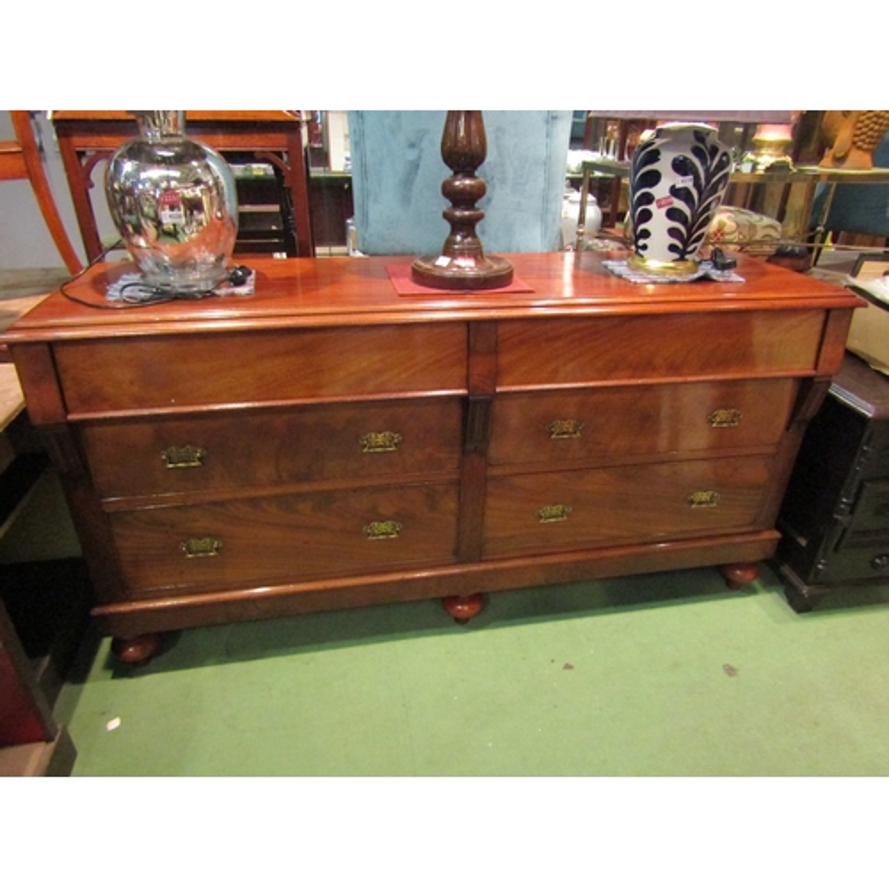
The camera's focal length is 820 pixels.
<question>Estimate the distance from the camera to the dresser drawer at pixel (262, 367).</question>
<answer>1.54 m</answer>
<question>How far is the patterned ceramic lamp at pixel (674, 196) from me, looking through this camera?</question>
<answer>1.71 m</answer>
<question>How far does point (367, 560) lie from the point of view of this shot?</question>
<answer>1.81 m</answer>
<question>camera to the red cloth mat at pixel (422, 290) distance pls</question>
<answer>1.64 m</answer>
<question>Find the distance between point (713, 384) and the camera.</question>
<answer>1.76 m</answer>
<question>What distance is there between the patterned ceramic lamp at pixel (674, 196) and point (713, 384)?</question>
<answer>0.40 m</answer>
